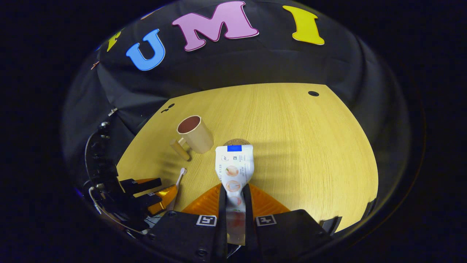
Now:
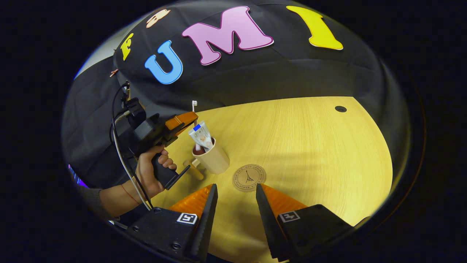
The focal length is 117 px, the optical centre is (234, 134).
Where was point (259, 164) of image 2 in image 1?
[244, 138]
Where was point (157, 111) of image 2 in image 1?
[132, 100]
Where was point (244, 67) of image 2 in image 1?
[226, 54]
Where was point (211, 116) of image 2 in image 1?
[190, 100]
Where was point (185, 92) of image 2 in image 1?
[163, 78]
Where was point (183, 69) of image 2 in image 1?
[165, 55]
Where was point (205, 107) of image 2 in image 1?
[183, 92]
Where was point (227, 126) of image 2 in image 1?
[206, 108]
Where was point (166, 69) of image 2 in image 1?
[147, 56]
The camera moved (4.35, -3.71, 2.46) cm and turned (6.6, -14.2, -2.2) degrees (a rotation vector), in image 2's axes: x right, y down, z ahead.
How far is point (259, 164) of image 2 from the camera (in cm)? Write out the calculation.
Same point in image 1: (244, 138)
Lens distortion: too large to triangulate
Estimated depth ≈ 30.3 cm
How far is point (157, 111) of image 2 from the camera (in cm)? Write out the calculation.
Same point in image 1: (132, 100)
Lens distortion: too large to triangulate
Estimated depth ≈ 87.2 cm
